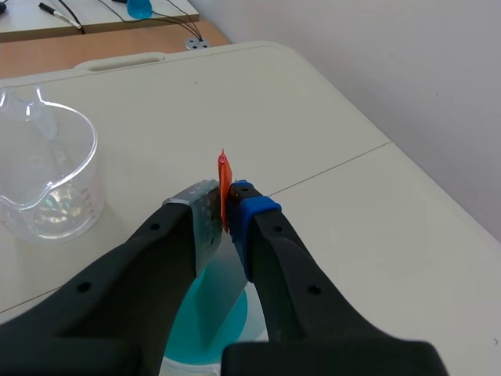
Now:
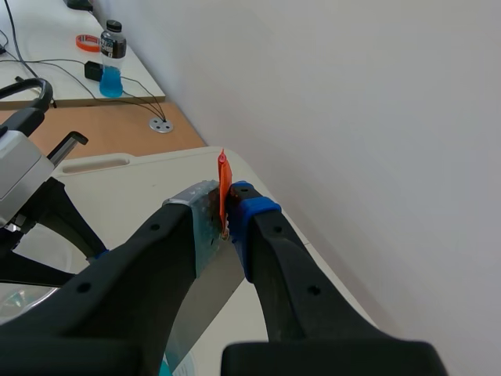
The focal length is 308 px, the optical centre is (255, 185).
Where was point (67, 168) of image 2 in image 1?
[93, 68]
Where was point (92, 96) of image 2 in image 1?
[121, 19]
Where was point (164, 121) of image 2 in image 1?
[201, 40]
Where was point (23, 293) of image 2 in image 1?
[54, 195]
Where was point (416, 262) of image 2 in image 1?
out of view
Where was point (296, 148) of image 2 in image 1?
[361, 38]
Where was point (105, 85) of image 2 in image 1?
[132, 6]
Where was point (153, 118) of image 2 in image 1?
[188, 38]
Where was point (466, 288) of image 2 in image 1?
out of view
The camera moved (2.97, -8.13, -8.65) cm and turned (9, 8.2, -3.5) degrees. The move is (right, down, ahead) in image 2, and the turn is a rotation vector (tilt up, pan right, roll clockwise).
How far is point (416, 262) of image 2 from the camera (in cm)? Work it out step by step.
In image 1: out of view, so can't triangulate
Depth by eye ≈ 53.9 cm
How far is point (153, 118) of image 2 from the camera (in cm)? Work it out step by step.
In image 1: (188, 38)
Lens distortion: small
Without the rotation = (188, 38) rotated by (-9, -8.2, 3.5) degrees = (153, 84)
Shift in y = 84 − 118 = -34 px
Pixels from centre = 84 − 185 = -101 px
Depth = (focal length × move down − pixels from centre × move ahead) / shift = (308 × (-8.13) − (-101) × (-8.65)) / (-34) = (-2504.04 − 873.65) / (-34) = -3377.69 / (-34) = 99.3 cm
